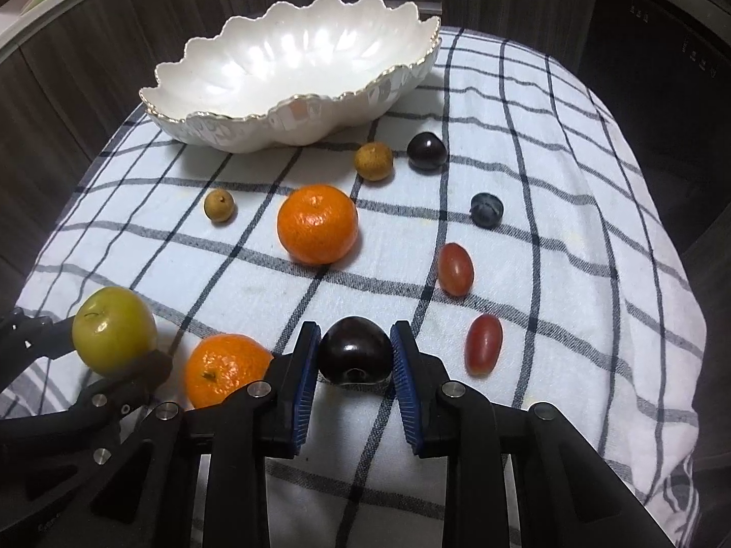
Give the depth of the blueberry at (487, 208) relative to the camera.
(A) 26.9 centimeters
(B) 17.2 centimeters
B

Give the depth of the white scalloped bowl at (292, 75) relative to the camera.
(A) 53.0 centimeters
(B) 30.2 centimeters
B

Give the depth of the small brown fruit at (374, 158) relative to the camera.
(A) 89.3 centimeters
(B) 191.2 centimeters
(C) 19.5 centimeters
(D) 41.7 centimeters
C

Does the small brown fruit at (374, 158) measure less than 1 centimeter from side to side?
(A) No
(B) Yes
A

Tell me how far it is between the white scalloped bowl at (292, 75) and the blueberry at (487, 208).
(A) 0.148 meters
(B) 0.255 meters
B

